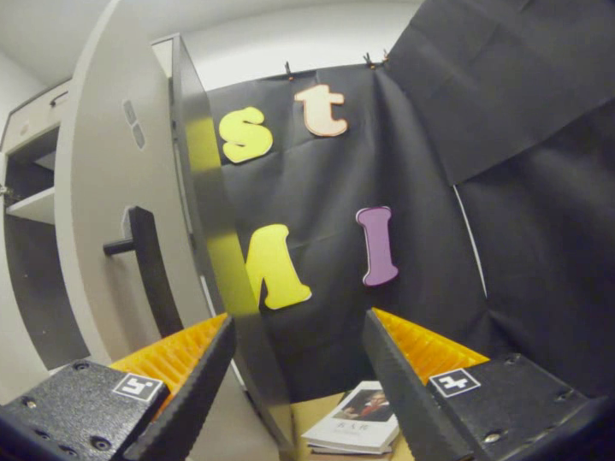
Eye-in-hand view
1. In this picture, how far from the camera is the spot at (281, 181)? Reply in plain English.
Somewhere near 0.895 meters.
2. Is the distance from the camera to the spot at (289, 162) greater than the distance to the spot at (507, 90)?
Yes
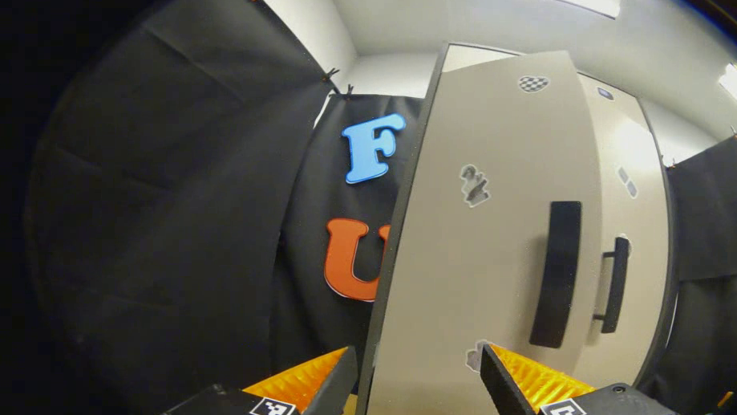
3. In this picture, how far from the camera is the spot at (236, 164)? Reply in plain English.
Somewhere near 0.740 meters.
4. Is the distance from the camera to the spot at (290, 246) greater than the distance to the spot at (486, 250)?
Yes
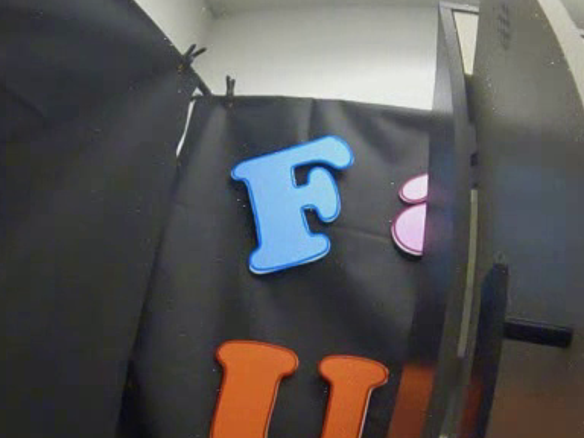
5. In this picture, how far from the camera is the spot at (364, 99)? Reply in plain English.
Somewhere near 1.316 meters.
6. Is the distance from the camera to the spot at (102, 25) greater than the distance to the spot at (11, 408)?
Yes
